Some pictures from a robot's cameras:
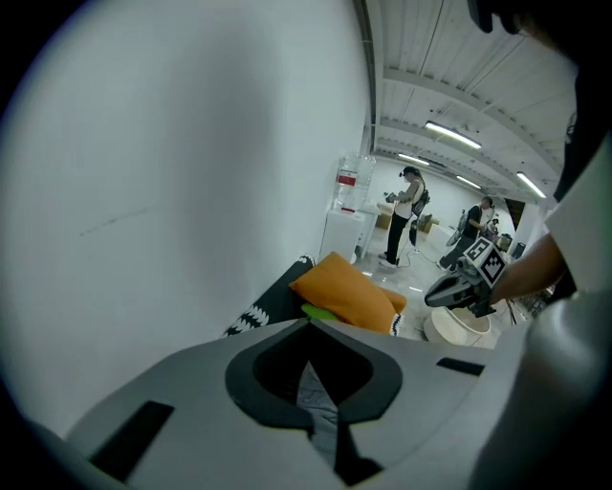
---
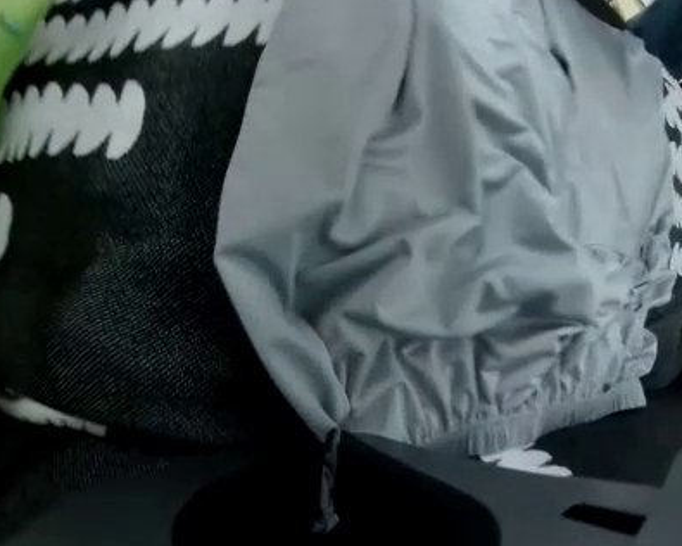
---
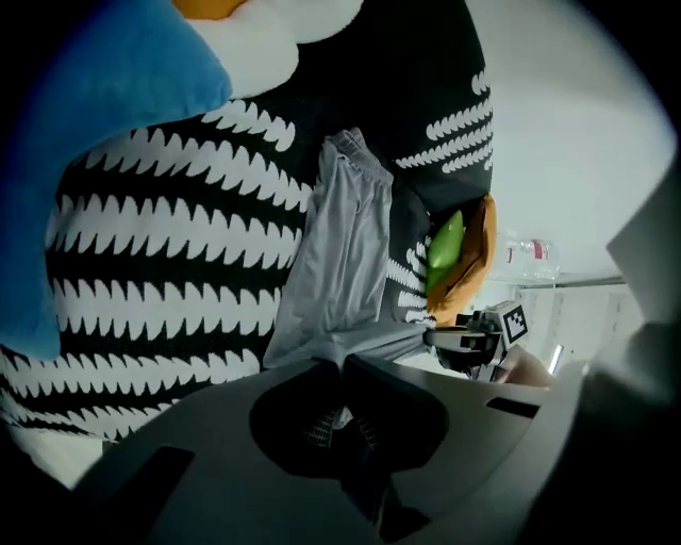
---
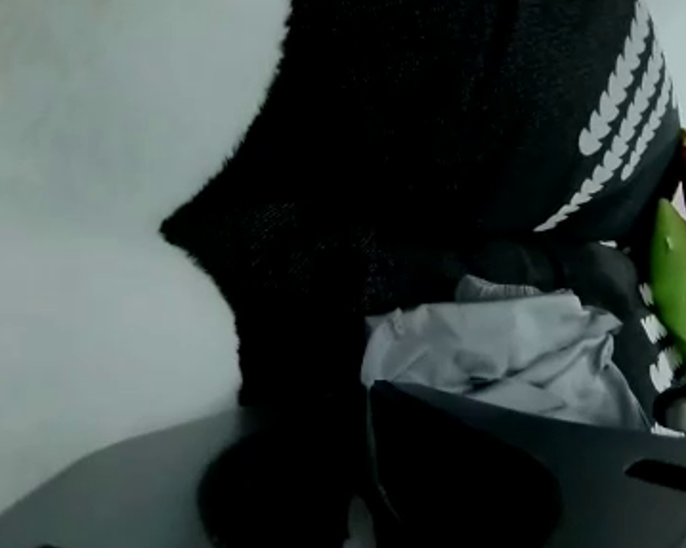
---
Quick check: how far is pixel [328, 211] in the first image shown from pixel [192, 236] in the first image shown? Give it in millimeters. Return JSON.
{"result_mm": 948}
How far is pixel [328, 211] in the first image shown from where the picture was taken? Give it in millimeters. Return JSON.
{"result_mm": 1054}
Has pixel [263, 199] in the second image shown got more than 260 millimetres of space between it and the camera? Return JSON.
{"result": false}
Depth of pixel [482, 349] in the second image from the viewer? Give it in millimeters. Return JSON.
{"result_mm": 146}
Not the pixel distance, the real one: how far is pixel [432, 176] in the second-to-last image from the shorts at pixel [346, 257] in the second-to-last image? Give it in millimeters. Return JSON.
{"result_mm": 385}
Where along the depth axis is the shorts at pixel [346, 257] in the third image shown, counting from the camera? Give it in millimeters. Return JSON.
{"result_mm": 263}
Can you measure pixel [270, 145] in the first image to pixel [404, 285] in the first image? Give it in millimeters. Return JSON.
{"result_mm": 2252}
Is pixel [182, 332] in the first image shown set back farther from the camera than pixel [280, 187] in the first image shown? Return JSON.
{"result": false}
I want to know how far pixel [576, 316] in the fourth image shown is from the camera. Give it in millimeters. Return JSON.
{"result_mm": 204}
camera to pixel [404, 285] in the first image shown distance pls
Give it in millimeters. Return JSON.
{"result_mm": 1781}
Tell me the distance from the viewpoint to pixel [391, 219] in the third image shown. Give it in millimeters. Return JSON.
{"result_mm": 379}
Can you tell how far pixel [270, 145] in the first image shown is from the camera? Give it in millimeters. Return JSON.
{"result_mm": 316}
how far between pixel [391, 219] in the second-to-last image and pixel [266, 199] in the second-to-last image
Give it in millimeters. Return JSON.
{"result_mm": 310}
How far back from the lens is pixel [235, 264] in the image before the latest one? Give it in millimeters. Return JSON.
{"result_mm": 138}
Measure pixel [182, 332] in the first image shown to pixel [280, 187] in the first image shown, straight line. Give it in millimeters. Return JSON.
{"result_mm": 448}
